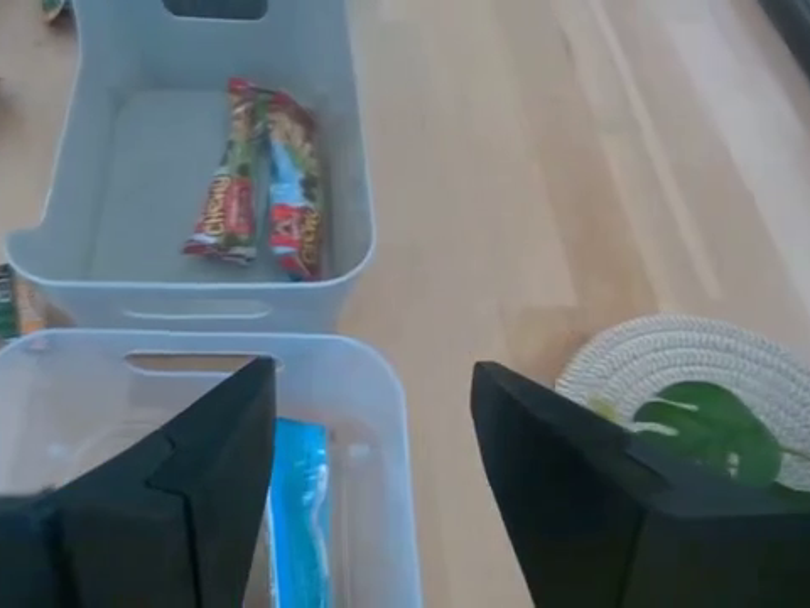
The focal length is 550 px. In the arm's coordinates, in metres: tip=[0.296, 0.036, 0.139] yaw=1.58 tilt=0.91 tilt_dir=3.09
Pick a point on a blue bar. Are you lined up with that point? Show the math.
Blue bar: pixel (297, 507)
Going straight down, the gripper lands at: (328, 519)
Error right in the image: about -0.012 m
Error up in the image: about 0.004 m
Image right, in the arm's axes = (cos(yaw), sin(yaw)) = (cos(1.58), sin(1.58)) = (-0.009, 1.000)
Image up, in the arm's axes = (-sin(yaw), cos(yaw)) = (-1.000, -0.009)
Move = error right * image right + error up * image up = -0.012 * (-0.009, 1.000) + 0.004 * (-1.000, -0.009) = (-0.004, -0.012) m
New position = tip + move = (0.296, 0.036) + (-0.004, -0.012) = (0.292, 0.024) m
Distance to move = sqrt((-0.004)^2 + (-0.012)^2) = 0.013 m
Lined up (within 0.02 m)? 0.013 < 0.02, so yes
